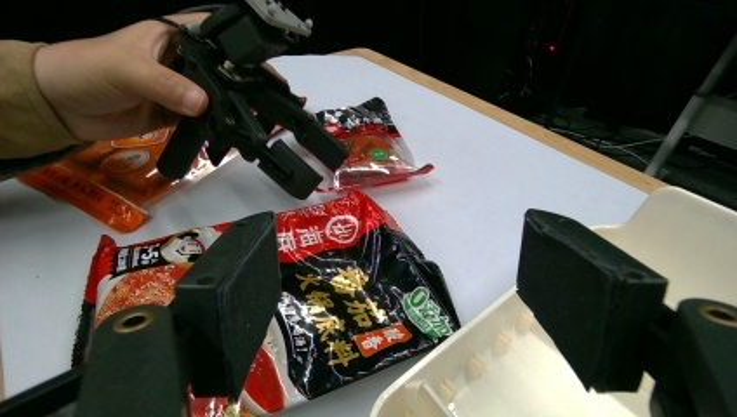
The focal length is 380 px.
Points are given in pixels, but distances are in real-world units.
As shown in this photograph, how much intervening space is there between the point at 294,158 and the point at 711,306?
0.718 ft

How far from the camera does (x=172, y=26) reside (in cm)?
25.7

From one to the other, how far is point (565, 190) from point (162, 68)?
363mm

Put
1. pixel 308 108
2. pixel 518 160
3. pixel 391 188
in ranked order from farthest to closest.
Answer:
1. pixel 308 108
2. pixel 518 160
3. pixel 391 188

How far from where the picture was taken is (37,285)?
0.874 ft

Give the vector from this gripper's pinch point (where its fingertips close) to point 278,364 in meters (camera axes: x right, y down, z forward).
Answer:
(-0.056, 0.077, 0.089)

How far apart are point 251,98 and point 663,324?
285 millimetres

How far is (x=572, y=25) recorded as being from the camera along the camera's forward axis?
5.776ft

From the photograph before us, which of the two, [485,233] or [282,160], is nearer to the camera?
[282,160]

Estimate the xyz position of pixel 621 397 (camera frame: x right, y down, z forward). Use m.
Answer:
(0.147, 0.110, 0.218)

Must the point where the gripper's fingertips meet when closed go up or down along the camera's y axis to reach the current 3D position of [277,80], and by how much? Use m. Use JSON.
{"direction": "up", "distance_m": 0.108}

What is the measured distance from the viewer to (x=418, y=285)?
24.3 cm

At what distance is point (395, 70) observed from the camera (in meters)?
0.629

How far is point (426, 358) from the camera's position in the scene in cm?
17.8

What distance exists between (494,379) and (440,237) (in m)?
0.124

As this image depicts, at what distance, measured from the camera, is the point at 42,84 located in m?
0.237

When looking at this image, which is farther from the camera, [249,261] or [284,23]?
[284,23]

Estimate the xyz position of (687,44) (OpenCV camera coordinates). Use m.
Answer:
(1.328, -0.682, 1.561)

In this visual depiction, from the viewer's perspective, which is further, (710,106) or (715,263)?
(710,106)

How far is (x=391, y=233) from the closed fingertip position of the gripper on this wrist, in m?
0.163

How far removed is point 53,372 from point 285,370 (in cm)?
14.4

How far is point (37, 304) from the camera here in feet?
0.837

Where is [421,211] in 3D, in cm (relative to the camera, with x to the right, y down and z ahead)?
(4.9, 0.3, 34.3)

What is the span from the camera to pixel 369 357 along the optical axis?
211 mm

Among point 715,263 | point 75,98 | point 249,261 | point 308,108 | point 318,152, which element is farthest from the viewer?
point 308,108

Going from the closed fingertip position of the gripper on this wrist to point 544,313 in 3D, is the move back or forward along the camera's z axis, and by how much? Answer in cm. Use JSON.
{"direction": "back", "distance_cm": 2.5}

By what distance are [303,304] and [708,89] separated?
1.634 metres
